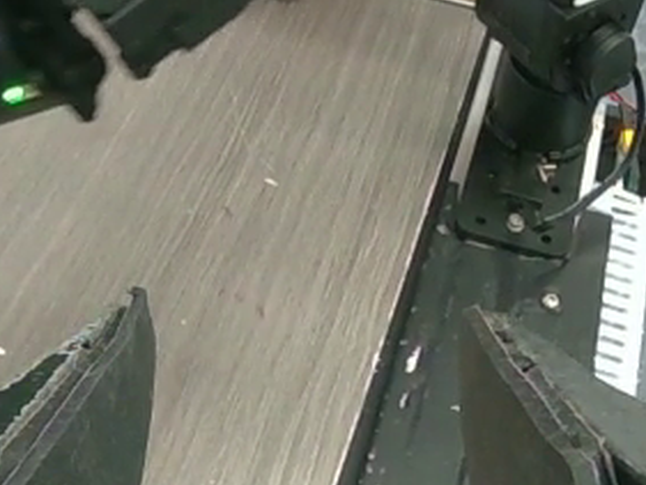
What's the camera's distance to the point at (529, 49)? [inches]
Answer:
roughly 19.2 inches
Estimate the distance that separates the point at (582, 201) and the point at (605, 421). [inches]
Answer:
roughly 18.8 inches
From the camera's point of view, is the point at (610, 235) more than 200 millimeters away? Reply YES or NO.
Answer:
YES
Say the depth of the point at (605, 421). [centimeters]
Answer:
roughly 9.3 centimeters
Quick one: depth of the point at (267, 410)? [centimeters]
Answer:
roughly 46.8 centimeters
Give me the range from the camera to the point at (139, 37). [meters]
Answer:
roughly 0.278 meters
